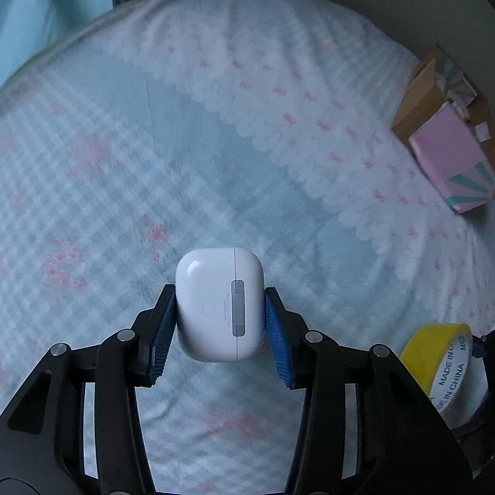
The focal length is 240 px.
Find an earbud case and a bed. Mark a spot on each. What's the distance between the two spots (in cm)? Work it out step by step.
Earbud case: pixel (219, 305), depth: about 9.5 cm
Bed: pixel (259, 160), depth: about 18.9 cm
Difference in the image plane: about 9.7 cm
Depth difference = 18.9 - 9.5 = 9.4 cm
Distance = sqrt(difference in the image plane^2 + depth difference^2) = sqrt(9.7^2 + 9.4^2) = 13.5 cm
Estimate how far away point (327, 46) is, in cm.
24.2
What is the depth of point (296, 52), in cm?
23.0
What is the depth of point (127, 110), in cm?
19.3
